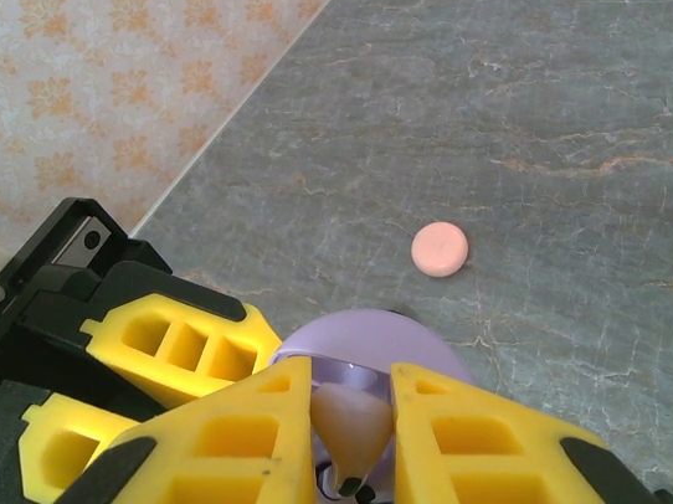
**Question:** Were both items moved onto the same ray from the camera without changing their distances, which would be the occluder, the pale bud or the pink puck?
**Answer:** The pale bud.

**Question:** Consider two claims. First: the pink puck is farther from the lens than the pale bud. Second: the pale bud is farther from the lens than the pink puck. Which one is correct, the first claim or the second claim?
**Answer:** The first claim.

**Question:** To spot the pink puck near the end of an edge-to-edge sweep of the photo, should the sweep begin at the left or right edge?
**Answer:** Left.

